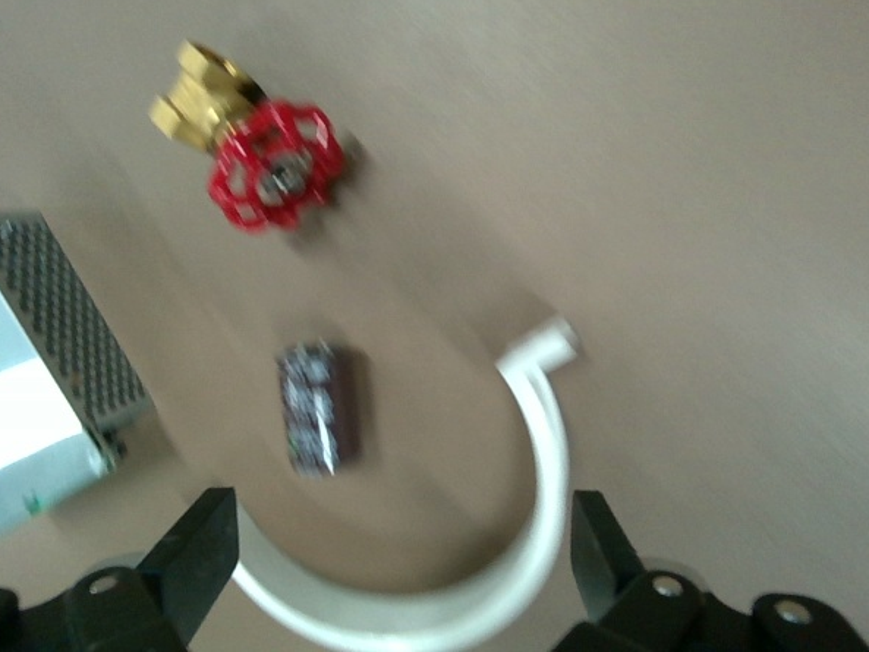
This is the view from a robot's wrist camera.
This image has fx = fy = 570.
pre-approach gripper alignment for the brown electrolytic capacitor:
left by 3.8 centimeters, up by 3.3 centimeters
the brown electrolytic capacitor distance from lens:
21.9 centimeters
